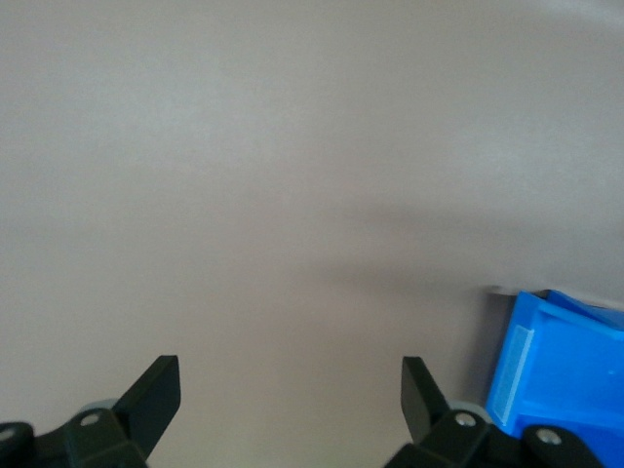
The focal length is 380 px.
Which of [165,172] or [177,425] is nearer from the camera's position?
[165,172]

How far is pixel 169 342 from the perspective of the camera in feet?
2.00

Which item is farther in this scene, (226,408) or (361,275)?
(226,408)

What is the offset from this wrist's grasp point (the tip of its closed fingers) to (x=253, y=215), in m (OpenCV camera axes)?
(-0.083, -0.096, 0.407)

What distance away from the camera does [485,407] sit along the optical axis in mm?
626

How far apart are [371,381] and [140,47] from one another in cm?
61.5

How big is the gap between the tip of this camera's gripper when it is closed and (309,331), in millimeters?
449

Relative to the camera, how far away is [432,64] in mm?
527

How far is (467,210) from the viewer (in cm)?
56.7

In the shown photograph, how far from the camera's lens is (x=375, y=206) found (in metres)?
0.57

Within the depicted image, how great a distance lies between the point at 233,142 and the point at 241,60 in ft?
0.37

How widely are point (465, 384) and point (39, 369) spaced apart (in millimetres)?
705

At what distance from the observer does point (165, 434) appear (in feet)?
2.11

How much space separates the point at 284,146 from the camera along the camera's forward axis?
1.810ft

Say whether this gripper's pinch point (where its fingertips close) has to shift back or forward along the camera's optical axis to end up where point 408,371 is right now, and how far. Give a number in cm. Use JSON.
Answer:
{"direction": "back", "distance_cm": 2.5}

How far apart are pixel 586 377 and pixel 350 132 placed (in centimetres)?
55.5

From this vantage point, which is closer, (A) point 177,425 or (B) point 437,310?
(B) point 437,310

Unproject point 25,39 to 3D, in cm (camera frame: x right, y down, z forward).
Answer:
(-40.2, -27.6, 52.2)

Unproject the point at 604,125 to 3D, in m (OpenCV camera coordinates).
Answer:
(0.419, -0.164, 0.543)

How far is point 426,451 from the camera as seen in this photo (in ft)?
0.28

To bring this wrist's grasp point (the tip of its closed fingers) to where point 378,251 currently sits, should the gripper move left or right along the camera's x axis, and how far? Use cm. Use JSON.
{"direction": "right", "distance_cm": 10.8}

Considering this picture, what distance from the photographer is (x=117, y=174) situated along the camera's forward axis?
0.56 metres

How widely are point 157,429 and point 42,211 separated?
22.76 inches

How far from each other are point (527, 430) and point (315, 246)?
0.48m

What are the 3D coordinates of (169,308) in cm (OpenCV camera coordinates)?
(-23.2, 11.2, 59.9)

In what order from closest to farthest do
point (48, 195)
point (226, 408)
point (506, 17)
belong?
point (506, 17) → point (48, 195) → point (226, 408)

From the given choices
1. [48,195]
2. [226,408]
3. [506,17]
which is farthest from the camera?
[226,408]
